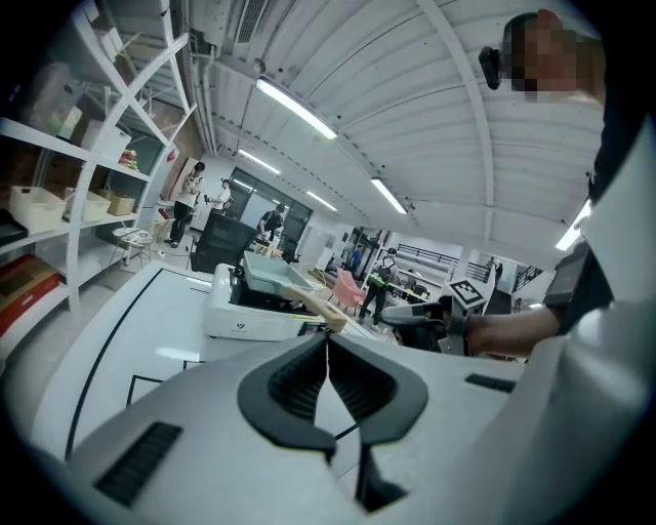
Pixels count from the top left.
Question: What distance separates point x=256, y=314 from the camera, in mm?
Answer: Depth: 272 mm.

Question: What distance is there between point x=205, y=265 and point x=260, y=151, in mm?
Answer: They're about 3321 mm apart.

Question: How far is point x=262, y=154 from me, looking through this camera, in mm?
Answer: It's roughly 3311 mm from the lens.

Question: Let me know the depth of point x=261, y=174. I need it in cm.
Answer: About 419.9 cm from the camera.

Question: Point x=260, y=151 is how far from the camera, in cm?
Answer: It's 314.7 cm away.

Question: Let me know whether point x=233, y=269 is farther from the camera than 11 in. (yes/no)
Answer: yes

